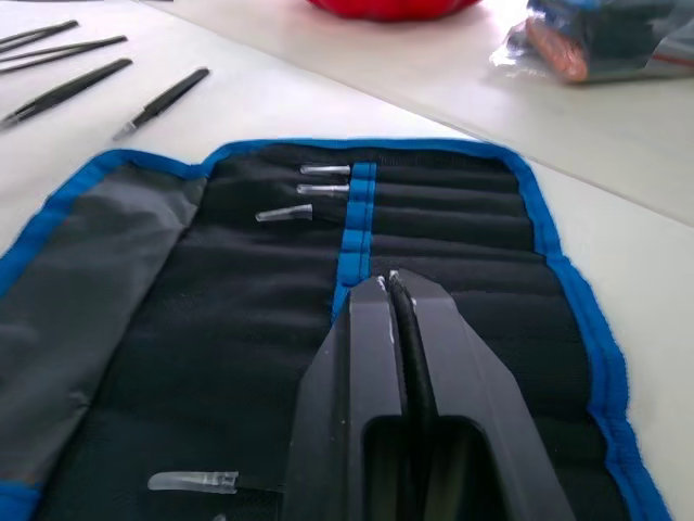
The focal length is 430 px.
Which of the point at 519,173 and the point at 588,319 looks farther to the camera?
the point at 519,173

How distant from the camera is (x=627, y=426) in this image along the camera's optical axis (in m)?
0.127

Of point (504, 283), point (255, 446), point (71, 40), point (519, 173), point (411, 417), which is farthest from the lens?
point (71, 40)

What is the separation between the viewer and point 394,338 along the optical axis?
0.225 feet

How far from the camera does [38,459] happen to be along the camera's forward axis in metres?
0.120

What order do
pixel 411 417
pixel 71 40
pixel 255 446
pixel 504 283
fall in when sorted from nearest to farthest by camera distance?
1. pixel 411 417
2. pixel 255 446
3. pixel 504 283
4. pixel 71 40

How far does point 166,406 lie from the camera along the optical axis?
0.439 feet

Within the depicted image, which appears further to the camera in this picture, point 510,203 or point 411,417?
point 510,203

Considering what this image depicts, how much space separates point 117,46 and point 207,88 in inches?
5.99

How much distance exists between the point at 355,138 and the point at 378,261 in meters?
0.100

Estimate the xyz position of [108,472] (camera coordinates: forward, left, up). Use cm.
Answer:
(12.0, 6.8, -6.0)

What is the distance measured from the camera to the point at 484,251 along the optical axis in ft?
0.585

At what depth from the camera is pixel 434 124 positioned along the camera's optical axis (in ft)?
0.883

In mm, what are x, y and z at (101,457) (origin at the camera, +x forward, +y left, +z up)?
(123, 72, -57)

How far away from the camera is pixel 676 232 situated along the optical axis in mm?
189

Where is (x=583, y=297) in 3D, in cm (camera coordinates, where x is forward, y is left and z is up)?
(15.5, -8.6, -1.4)

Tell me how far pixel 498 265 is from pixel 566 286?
26 mm

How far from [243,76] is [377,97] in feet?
0.377

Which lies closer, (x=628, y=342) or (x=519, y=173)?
(x=628, y=342)

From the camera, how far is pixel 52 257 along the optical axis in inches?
6.69

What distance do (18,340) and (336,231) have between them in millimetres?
123

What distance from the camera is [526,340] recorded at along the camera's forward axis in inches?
5.65
